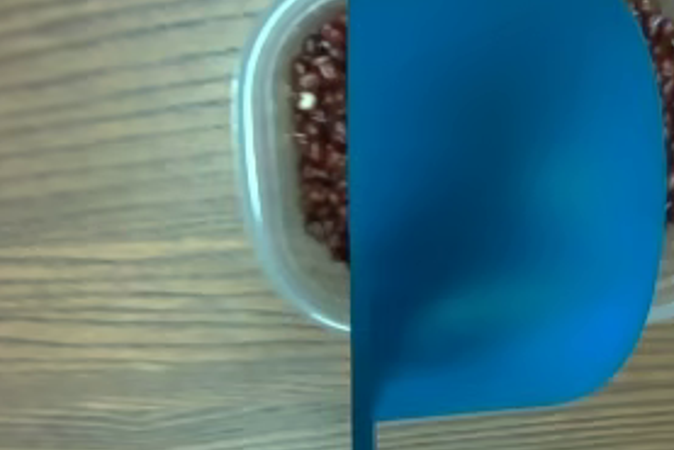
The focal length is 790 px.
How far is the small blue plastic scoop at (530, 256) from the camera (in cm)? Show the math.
Actual size ≈ 4.5 cm
Endpoints: (351, 256), (658, 256)
Apparent size = 658 - 351 = 307 px
Distance from the camera = focal length * actual size / apparent size = 790 * 4.5 / 307 = 11.6 cm
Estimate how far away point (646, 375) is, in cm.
33.4
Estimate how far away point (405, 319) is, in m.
0.110
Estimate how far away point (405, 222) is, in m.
0.107
